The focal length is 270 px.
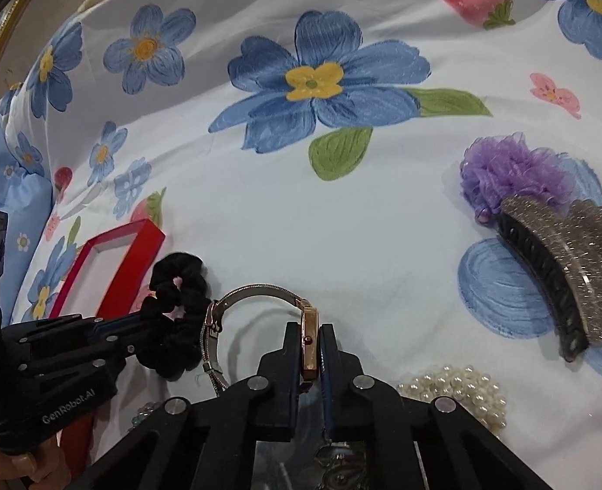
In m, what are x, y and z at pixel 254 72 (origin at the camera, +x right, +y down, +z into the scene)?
(-0.069, -0.251, 0.328)

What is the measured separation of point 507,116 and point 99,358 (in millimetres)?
354

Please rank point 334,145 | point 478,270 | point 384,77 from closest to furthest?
point 478,270, point 334,145, point 384,77

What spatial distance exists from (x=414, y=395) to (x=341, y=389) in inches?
1.71

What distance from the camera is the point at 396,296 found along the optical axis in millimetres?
127

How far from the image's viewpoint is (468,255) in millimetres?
124

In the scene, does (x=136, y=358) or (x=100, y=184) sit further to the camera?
(x=100, y=184)

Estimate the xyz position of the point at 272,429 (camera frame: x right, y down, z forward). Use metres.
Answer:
(-0.008, 0.052, 0.062)

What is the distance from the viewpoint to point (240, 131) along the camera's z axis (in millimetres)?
288

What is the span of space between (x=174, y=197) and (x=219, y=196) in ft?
0.238

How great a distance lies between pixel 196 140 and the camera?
320 mm

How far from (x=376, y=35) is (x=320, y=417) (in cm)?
41.6

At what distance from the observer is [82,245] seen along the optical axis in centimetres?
34.5

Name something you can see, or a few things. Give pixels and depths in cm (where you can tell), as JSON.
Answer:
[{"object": "silver brooch", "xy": [340, 474], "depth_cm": 8.5}, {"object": "wristwatch", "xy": [310, 337], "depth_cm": 10.9}, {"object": "pearl bracelet", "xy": [462, 387]}, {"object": "purple scrunchie", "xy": [514, 171], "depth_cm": 11.7}]

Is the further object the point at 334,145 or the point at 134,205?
the point at 134,205

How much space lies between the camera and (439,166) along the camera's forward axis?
6.64 inches

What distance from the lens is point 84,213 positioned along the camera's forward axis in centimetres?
39.8

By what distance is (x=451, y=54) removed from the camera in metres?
0.234
